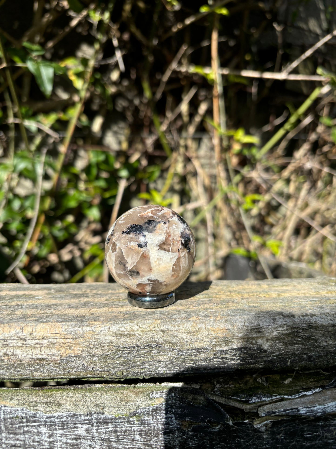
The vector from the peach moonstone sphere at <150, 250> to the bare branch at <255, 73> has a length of 32.2 cm.
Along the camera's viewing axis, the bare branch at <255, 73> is 52.6 cm out.
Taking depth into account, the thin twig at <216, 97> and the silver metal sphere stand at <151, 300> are 30.4 cm apart.
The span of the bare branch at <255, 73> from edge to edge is 0.8 cm.
